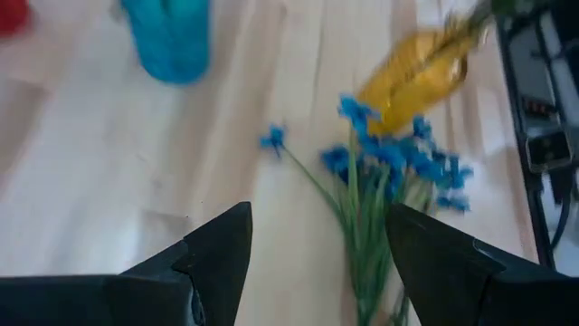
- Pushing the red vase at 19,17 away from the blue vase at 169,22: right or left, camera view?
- left
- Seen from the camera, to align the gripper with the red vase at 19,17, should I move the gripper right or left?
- left
